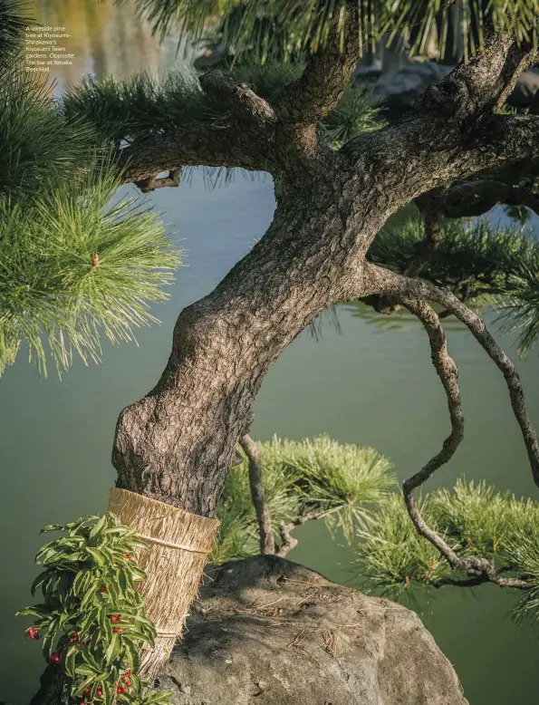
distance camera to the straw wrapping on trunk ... 9 ft.
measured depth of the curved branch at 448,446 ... 12 ft.
